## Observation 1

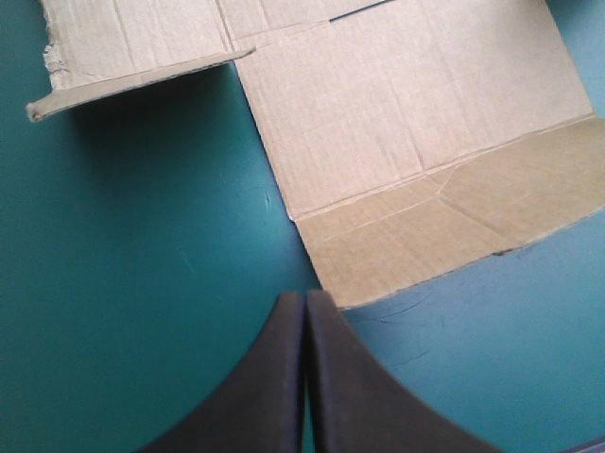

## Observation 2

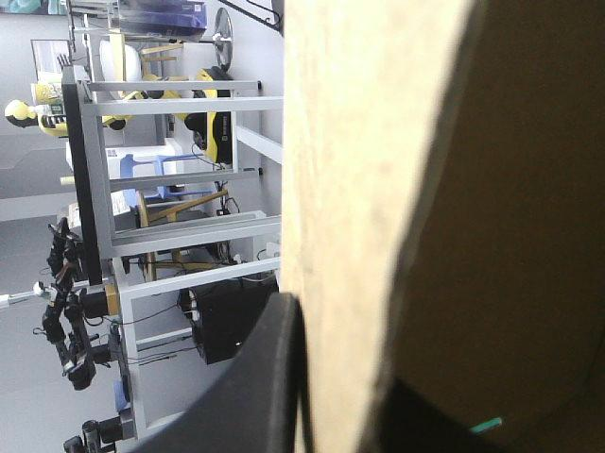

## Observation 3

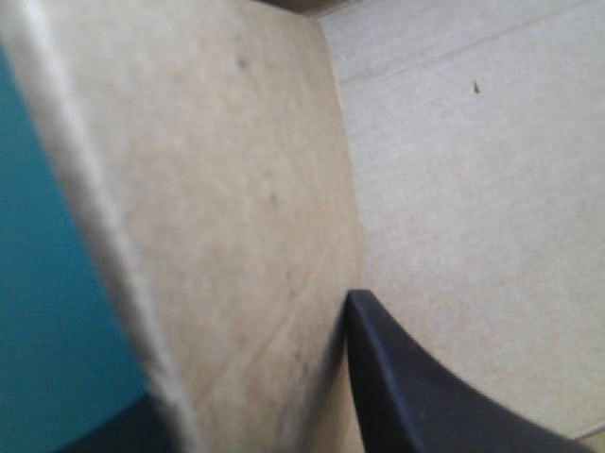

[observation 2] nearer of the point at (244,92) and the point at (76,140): The point at (76,140).
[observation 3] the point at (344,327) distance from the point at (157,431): 7.3 cm.
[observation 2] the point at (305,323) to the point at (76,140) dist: 173.8 cm.
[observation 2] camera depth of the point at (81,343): 193.6 cm.
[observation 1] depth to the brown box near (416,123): 24.8 cm.
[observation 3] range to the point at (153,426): 6.4 cm.
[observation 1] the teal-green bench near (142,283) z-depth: 24.1 cm.
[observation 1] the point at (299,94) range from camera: 25.1 cm.
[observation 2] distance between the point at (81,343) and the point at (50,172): 387.5 cm.
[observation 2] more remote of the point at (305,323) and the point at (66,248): The point at (66,248).
